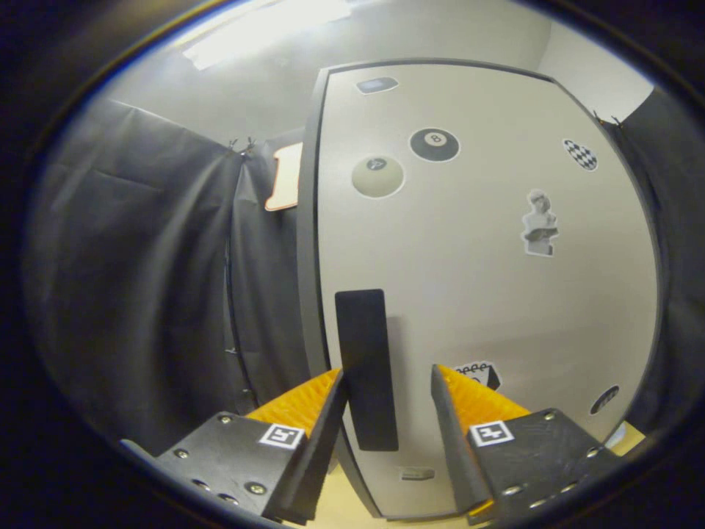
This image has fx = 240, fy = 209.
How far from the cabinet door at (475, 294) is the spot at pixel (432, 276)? 0.034 metres
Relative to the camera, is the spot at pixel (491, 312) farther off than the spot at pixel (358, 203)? no
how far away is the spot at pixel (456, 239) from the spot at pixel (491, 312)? 0.065 metres
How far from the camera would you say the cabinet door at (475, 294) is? 0.150 metres
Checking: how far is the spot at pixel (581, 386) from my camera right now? 0.108 metres
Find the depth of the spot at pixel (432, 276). 0.160 metres
